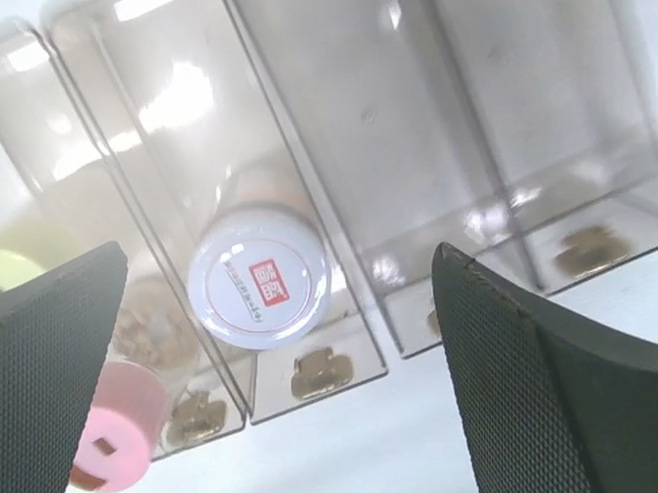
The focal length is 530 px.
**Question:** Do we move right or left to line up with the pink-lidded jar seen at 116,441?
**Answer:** Left.

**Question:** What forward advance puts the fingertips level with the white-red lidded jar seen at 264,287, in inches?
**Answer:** ~1.2 in.

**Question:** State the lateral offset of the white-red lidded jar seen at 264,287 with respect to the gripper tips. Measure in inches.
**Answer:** Left: 0.3 in.

